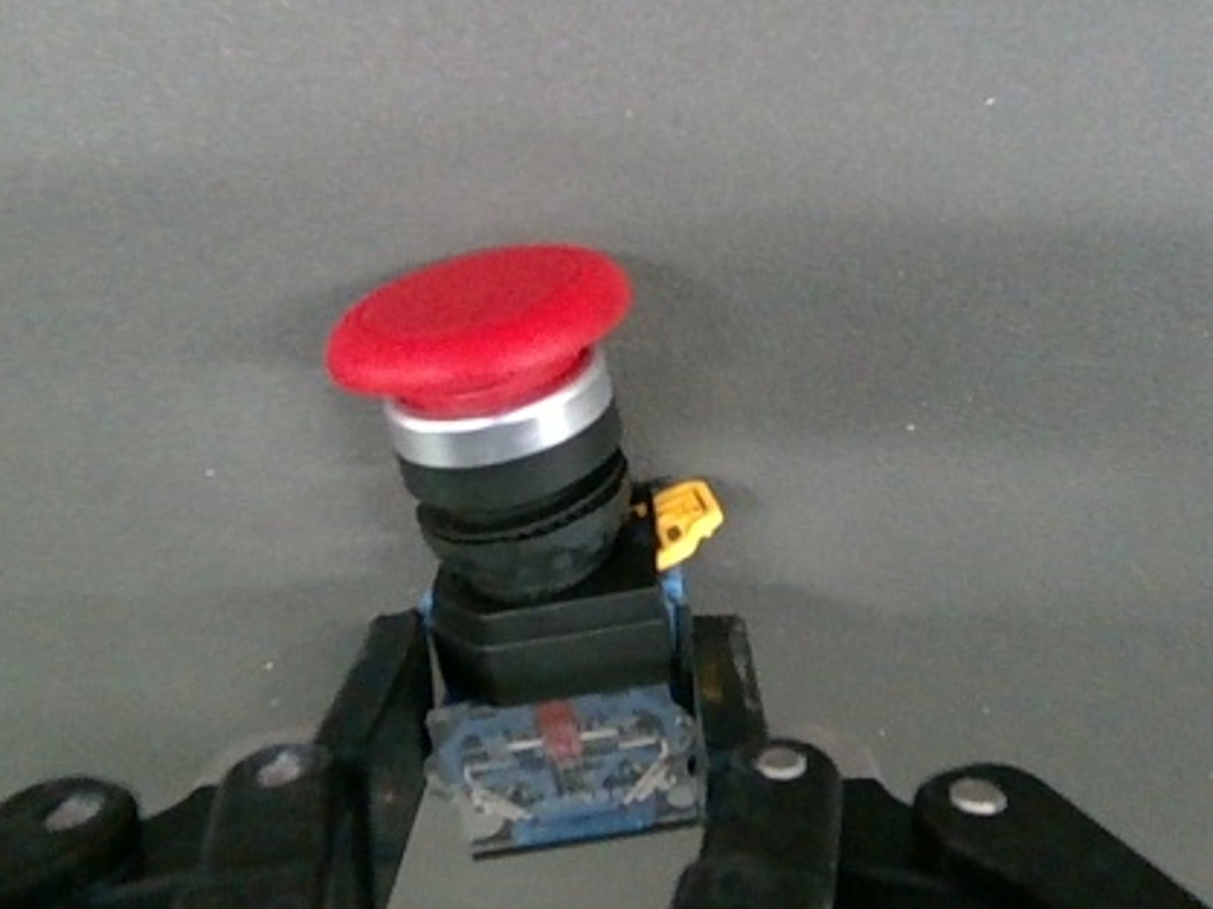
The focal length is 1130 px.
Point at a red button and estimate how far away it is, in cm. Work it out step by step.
Pixel: (471, 335)
Opposite edges: (334, 377), (629, 289)
Apparent size = sqrt((629 - 334)^2 + (377 - 289)^2) = 308 px
Real size ≈ 4.0 cm
Depth = focal length * real size / apparent size = 1130 * 4.0 / 308 = 14.7 cm
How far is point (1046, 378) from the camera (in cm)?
16.9
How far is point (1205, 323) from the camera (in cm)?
16.7
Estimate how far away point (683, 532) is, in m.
0.16
